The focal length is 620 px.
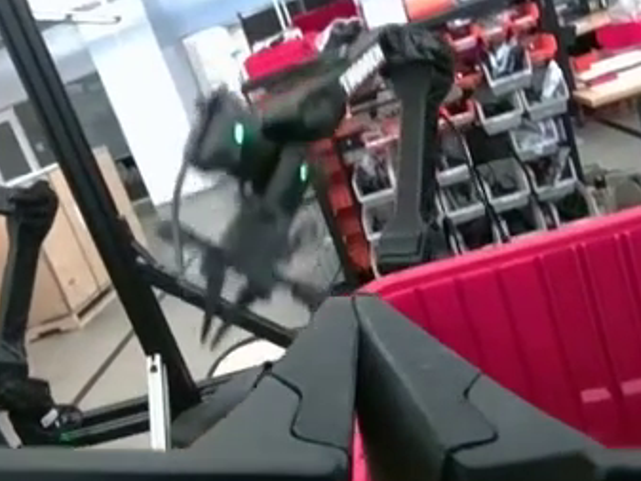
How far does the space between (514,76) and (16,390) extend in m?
1.97

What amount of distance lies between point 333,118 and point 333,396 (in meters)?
0.58

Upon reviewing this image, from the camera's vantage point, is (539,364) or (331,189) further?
(331,189)

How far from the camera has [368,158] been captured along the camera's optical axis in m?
2.45

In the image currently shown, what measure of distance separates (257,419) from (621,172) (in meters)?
3.76

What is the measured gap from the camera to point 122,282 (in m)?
0.78

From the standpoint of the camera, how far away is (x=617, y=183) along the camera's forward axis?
3.31m

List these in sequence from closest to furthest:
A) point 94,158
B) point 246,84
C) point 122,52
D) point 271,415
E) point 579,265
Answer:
point 271,415 → point 579,265 → point 94,158 → point 246,84 → point 122,52

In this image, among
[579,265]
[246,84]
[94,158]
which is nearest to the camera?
[579,265]

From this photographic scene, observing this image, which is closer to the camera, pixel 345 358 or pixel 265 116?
pixel 345 358

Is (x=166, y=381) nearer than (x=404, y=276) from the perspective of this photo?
No

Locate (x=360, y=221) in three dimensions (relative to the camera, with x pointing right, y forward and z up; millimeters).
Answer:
(170, 2707, 84)

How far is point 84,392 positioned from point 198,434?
2.69 m

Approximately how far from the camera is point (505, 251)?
49.4 centimetres

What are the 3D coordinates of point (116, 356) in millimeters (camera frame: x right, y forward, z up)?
(-1162, 3487, -660)

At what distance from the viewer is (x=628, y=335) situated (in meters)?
0.50

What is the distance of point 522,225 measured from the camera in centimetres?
243.3

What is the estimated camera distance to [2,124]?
4.55 m

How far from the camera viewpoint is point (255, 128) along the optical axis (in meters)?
0.58

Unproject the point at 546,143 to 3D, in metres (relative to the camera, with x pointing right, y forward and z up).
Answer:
(0.832, 2.310, 0.359)

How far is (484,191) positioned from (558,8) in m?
0.74

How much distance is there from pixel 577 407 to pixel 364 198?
1998mm

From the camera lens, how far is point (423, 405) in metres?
0.07
